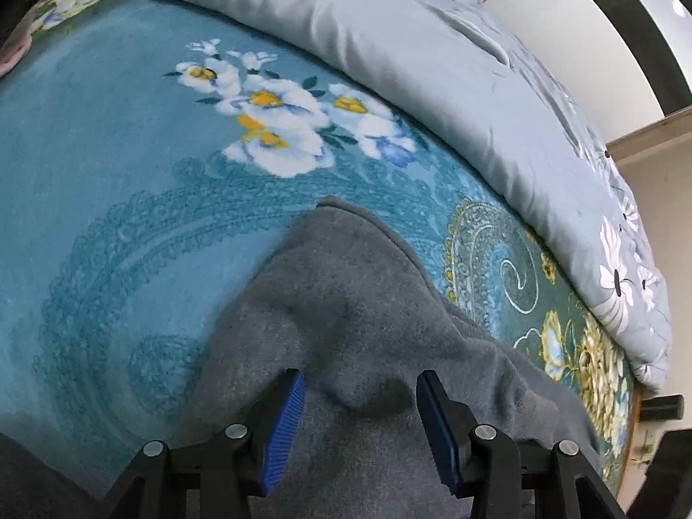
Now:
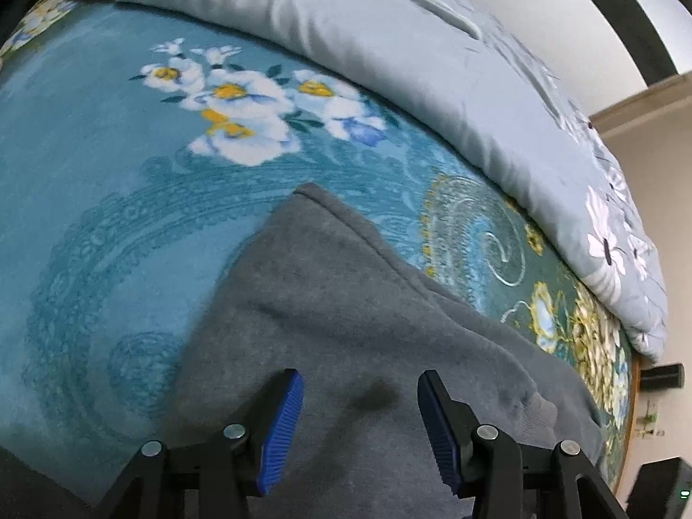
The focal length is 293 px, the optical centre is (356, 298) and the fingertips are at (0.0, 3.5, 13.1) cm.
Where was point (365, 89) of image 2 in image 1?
[397, 108]
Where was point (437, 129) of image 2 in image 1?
[463, 154]
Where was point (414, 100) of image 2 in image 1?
[443, 122]
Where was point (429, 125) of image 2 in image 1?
[456, 149]
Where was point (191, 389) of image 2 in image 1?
[206, 389]
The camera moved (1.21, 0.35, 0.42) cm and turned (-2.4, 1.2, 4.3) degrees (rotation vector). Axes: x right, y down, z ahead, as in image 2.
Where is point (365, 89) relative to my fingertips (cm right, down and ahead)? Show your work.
In image 1: (397, 108)
Lens distortion: too large to triangulate
Depth by eye ~ 22.9 cm
Right of the camera ~ 0.9 cm
Down from the camera ~ -20.0 cm
Offset = (right, down, depth) - fingertips = (0.9, -20.0, 22.9) - (0.0, 3.5, 13.1) = (0.9, -23.5, 9.8) cm
Between the fingers? no
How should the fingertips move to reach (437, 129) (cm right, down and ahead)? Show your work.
In image 1: (463, 154)
Lens distortion: too large to triangulate
Depth by eye ~ 24.9 cm
Right of the camera ~ 8.1 cm
Down from the camera ~ -16.8 cm
Offset = (right, down, depth) - fingertips = (8.1, -16.8, 24.9) - (0.0, 3.5, 13.1) = (8.1, -20.3, 11.8) cm
Between the fingers? no
